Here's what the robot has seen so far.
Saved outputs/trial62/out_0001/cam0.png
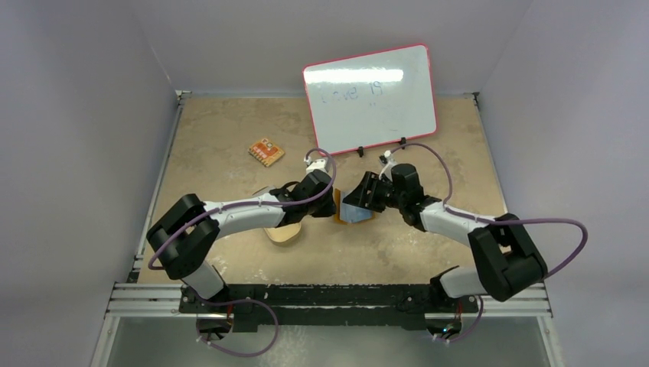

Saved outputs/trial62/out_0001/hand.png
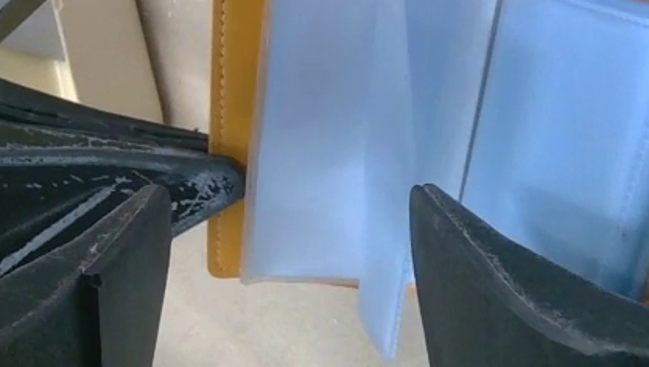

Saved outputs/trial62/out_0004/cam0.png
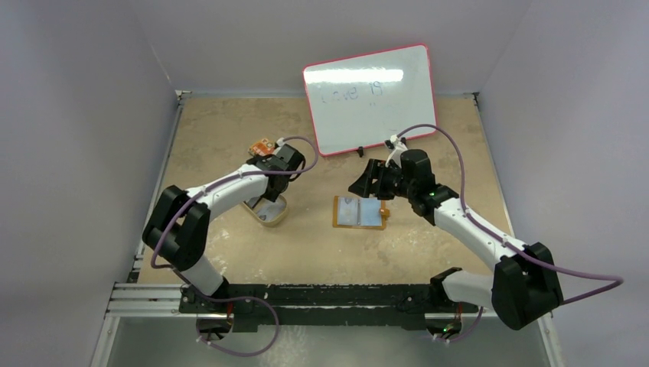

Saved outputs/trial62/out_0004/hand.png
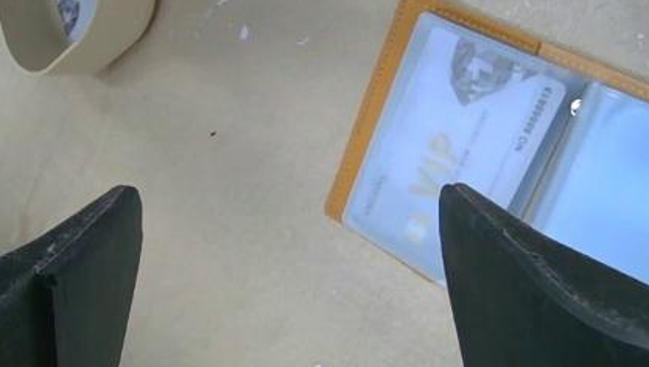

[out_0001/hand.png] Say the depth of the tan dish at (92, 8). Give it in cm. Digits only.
28.0
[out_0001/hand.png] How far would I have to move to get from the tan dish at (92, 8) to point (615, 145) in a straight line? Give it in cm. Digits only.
22.8
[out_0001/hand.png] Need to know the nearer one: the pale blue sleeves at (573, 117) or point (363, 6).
pale blue sleeves at (573, 117)
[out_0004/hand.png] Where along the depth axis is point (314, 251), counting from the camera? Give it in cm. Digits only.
31.5
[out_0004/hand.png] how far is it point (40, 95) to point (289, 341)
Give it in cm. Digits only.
24.1
